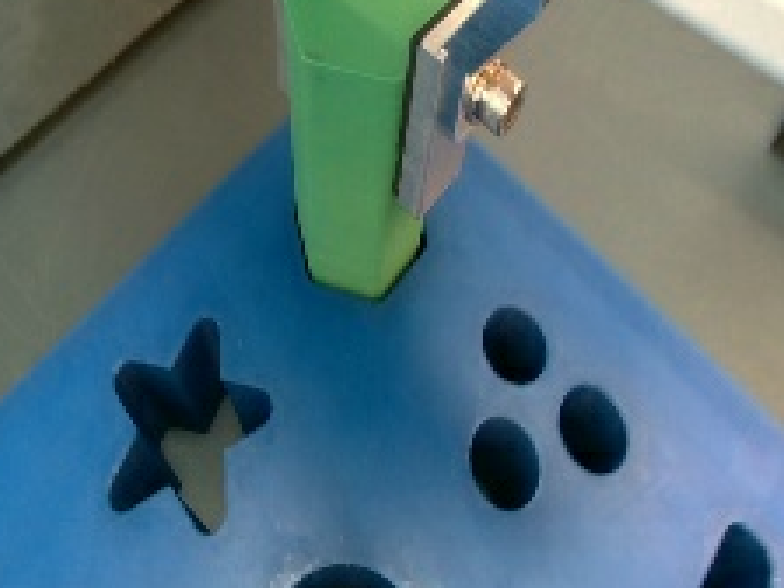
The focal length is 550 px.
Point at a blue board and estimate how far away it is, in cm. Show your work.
Position in the image: (509, 449)
Endpoints: (1, 404), (750, 404)
Apparent size = 750 - 1 = 749 px
Real size ≈ 20.6 cm
Depth = focal length × real size / apparent size = 550 × 20.6 / 749 = 15.1 cm
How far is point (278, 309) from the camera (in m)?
0.162
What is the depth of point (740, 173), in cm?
23.8
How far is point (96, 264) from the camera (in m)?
0.225
